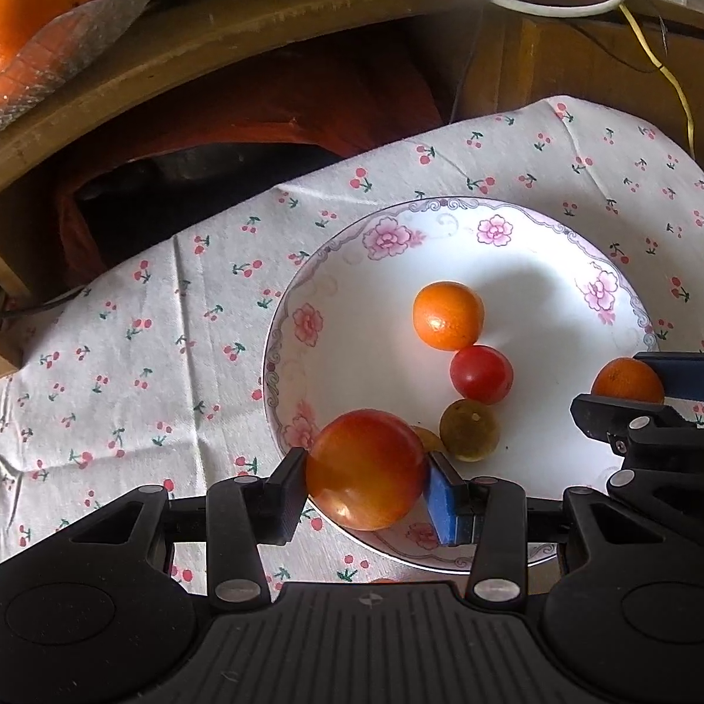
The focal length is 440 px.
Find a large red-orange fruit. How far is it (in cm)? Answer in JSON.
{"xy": [367, 468], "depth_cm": 13.0}
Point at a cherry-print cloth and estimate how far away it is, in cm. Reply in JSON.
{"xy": [136, 339], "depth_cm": 24.8}
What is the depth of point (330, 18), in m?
0.183
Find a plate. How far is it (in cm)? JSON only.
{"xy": [501, 222], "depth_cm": 22.3}
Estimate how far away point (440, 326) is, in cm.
19.6
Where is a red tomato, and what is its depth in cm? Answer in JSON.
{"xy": [481, 374], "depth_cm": 18.6}
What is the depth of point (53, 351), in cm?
25.0
